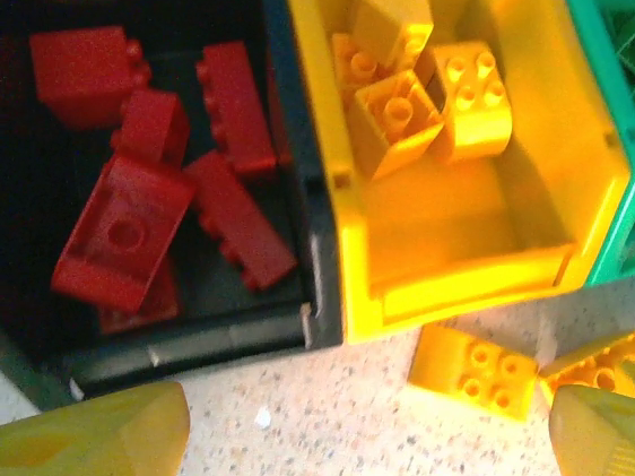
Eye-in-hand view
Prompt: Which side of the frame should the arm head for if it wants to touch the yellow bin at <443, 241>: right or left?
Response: right

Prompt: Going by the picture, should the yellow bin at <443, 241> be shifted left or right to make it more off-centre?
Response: right

